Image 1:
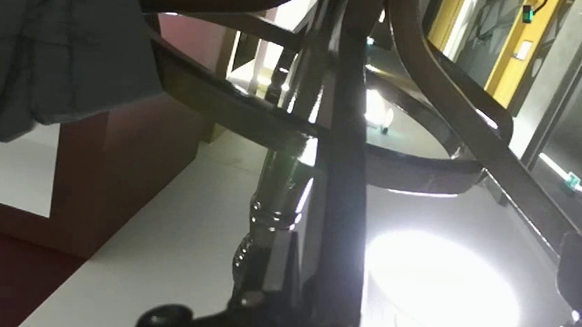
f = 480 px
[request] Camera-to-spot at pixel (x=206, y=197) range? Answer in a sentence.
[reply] It's about 282 cm away.
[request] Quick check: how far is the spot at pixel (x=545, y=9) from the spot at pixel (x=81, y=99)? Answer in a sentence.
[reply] The distance is about 559 cm.
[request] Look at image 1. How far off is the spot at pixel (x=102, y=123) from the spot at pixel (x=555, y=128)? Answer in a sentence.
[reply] It comes to 375 cm.
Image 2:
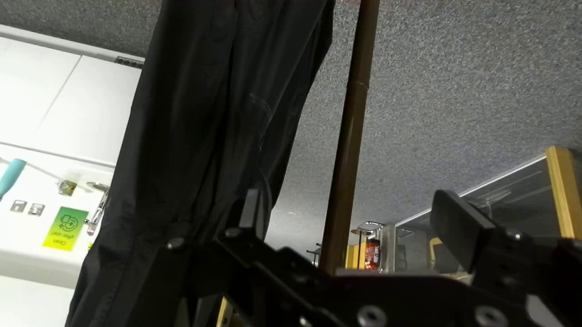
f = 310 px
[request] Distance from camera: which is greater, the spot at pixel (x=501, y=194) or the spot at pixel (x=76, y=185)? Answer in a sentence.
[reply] It would be the spot at pixel (x=501, y=194).
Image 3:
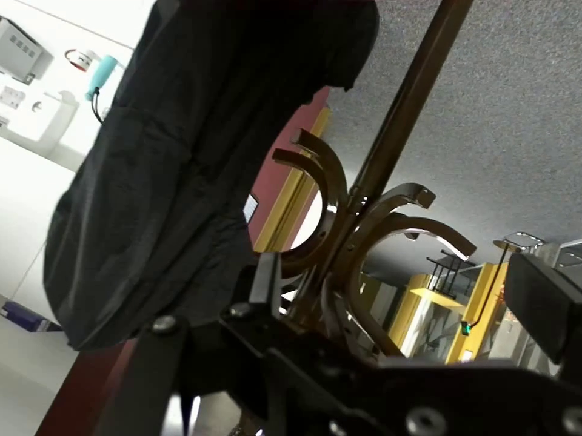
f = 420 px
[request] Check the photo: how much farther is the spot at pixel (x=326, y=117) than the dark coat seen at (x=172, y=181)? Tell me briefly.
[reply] Roughly 358 cm.
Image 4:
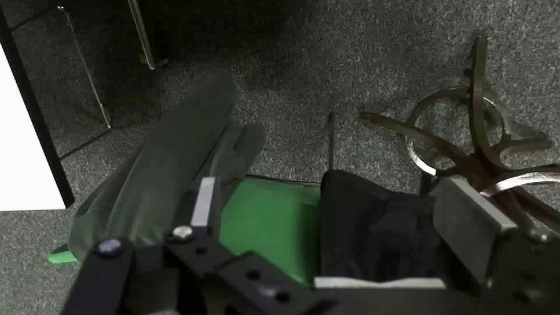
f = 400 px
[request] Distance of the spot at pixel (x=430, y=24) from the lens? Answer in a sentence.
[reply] The camera is 110 cm from the spot at pixel (x=430, y=24).
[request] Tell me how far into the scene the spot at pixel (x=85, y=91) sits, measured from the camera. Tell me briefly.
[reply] Maybe 133 cm.
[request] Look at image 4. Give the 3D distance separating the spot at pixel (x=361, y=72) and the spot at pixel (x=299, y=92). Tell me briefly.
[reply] Somewhere around 19 cm.
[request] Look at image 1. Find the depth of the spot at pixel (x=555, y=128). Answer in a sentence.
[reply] I'd say 405 cm.
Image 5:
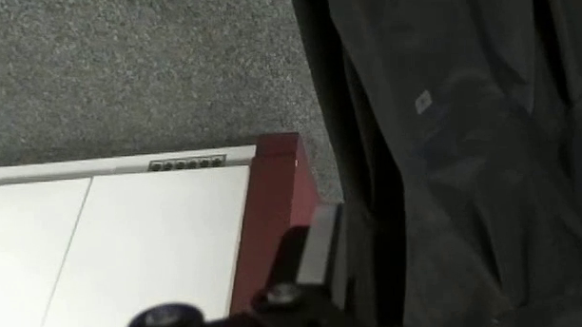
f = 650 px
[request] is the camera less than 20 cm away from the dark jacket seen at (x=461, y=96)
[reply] no
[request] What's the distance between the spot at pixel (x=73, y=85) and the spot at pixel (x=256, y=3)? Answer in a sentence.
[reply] I'd say 78 cm.
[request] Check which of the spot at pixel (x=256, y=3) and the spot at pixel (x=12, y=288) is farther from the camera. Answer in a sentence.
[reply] That's the spot at pixel (x=12, y=288).
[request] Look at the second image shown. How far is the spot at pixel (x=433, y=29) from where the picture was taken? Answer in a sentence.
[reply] It's 161 cm away.
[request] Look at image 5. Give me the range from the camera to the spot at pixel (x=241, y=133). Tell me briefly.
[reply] Roughly 256 cm.
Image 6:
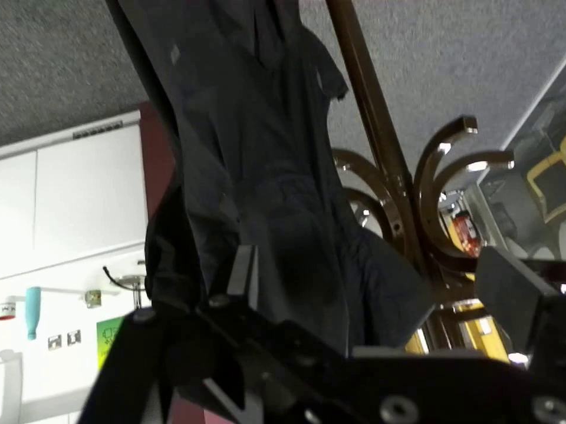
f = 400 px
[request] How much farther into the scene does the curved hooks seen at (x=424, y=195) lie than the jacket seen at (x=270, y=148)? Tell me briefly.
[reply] Just about 19 cm.
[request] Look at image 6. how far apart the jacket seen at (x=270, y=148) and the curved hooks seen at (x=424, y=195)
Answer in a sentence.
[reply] That's roughly 27 cm.
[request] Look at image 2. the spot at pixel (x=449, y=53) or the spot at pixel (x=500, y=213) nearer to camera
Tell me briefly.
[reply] Looks like the spot at pixel (x=449, y=53).
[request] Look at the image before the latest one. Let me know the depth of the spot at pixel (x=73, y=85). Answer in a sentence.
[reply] It's roughly 243 cm from the lens.
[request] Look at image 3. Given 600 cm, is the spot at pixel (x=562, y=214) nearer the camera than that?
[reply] yes
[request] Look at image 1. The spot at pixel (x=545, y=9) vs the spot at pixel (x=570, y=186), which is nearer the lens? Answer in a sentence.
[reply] The spot at pixel (x=570, y=186) is closest.
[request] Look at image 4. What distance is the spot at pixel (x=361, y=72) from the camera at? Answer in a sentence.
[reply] The depth is 118 cm.
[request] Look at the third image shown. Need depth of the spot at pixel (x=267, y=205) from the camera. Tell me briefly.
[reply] Roughly 312 cm.
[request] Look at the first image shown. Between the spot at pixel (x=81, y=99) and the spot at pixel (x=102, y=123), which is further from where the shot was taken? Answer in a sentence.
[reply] The spot at pixel (x=102, y=123) is more distant.
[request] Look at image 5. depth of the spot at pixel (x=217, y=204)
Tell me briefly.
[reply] Roughly 240 cm.
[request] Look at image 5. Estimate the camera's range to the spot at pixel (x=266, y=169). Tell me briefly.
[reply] Estimated at 244 cm.
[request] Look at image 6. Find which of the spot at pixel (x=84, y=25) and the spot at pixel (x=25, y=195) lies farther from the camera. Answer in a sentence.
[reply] I'd go with the spot at pixel (x=25, y=195).
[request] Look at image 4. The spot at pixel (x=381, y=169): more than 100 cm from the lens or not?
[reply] yes
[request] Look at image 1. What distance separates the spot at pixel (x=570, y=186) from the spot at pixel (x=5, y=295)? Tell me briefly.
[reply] Around 365 cm.
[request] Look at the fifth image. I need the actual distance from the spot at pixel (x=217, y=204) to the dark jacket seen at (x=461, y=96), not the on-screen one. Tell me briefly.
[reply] Somewhere around 204 cm.
